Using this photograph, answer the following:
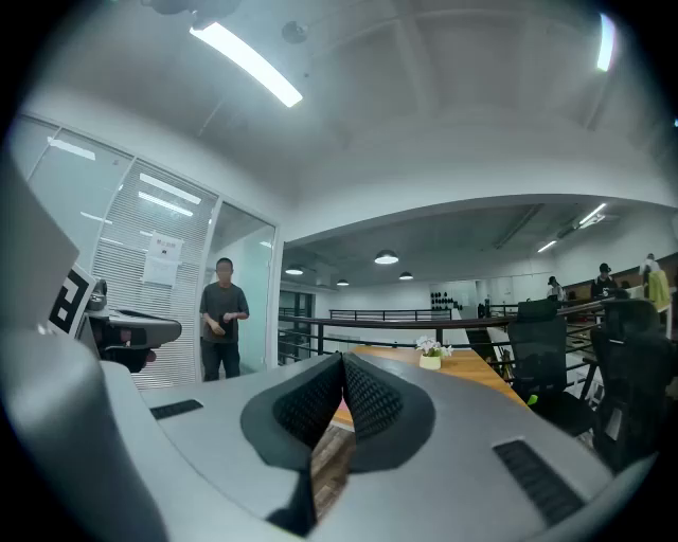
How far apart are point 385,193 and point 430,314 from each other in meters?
6.744

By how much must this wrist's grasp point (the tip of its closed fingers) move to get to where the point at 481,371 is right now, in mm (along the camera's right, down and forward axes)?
(768, 481, 533)

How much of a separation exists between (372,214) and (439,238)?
440.6 centimetres

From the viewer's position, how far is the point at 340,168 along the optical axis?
2.325 metres

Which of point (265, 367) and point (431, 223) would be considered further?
point (431, 223)

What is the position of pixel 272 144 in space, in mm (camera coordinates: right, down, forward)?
(-1206, -2211, 2134)

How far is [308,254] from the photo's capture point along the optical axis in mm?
6659

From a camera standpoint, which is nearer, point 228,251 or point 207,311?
point 207,311

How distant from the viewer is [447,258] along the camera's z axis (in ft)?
20.459

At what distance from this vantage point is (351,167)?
7.298 feet

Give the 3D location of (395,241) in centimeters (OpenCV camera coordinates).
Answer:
(185.3, -117.9, 551.8)

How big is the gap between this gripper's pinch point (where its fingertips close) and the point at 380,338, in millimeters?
8207

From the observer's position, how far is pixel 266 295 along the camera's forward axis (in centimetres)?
227.5

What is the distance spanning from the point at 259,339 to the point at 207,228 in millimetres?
1698

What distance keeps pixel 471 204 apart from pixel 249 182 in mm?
2989

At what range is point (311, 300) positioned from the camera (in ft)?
28.020

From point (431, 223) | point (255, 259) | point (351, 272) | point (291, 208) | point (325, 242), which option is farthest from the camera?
point (351, 272)

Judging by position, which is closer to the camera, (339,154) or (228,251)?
(228,251)

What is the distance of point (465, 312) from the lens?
249.68 inches

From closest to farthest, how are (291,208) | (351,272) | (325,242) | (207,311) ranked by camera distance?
(207,311) → (291,208) → (325,242) → (351,272)

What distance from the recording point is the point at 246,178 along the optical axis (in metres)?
1.980

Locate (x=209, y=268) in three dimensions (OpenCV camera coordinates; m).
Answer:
(-1.640, -0.078, 1.610)

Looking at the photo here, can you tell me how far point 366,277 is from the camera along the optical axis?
781.8cm

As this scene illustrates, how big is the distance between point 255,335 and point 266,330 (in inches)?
11.01

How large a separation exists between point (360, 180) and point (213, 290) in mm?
2328

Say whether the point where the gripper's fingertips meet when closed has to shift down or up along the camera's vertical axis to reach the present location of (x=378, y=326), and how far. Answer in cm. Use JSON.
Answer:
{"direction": "down", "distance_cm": 49.6}

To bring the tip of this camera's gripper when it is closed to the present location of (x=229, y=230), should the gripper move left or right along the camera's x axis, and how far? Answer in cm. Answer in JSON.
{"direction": "left", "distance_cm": 154.9}
